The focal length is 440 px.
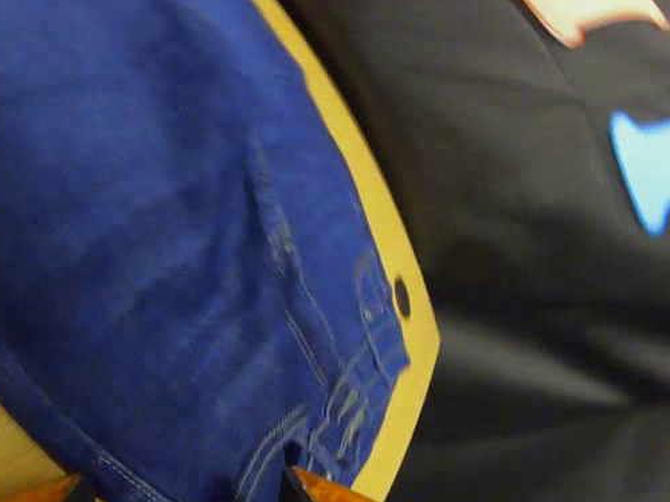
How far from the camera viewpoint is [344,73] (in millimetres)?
518

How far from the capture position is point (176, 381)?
0.165 metres

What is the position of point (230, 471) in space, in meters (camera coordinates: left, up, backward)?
(0.042, -0.118, -0.173)

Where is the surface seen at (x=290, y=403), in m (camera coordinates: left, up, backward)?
(0.022, -0.098, -0.231)

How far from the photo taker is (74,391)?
0.121 meters

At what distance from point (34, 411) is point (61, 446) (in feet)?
0.060

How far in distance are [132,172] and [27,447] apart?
0.140 m

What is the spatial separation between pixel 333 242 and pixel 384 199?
22.5 centimetres

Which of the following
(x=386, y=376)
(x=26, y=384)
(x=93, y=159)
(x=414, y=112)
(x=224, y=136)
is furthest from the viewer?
(x=414, y=112)

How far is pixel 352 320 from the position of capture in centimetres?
33.4

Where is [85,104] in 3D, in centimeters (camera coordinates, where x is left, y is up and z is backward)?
(10.5, 8.0, -16.0)

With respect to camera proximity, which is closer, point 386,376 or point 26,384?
point 26,384

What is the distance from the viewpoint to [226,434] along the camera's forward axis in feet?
0.589

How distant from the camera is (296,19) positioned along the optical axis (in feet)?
1.617

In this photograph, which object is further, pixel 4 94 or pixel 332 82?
pixel 332 82

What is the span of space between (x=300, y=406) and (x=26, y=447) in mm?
164

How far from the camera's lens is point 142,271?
6.58 inches

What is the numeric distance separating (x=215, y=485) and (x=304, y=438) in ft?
0.257

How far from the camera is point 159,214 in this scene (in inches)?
7.27

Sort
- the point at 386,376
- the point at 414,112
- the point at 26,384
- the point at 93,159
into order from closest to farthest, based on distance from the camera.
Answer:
the point at 26,384 < the point at 93,159 < the point at 386,376 < the point at 414,112

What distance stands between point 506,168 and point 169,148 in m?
0.440

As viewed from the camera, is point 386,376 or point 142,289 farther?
point 386,376

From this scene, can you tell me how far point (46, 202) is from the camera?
0.132m
